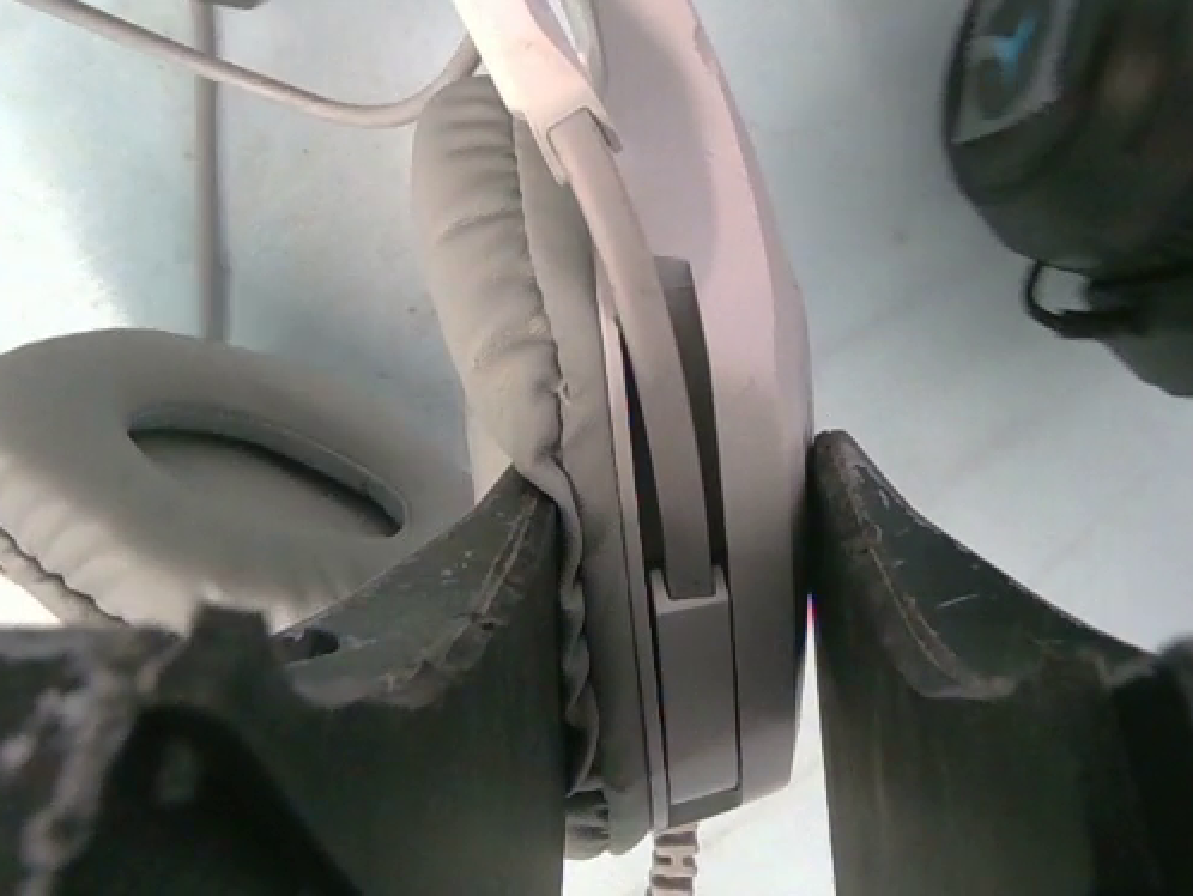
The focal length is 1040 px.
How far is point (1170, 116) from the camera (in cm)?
22.1
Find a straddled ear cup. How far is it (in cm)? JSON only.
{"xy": [504, 238], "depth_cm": 12.4}
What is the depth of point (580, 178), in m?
0.116
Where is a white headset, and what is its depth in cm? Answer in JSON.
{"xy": [597, 226], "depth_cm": 11.6}
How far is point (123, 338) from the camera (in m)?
0.216
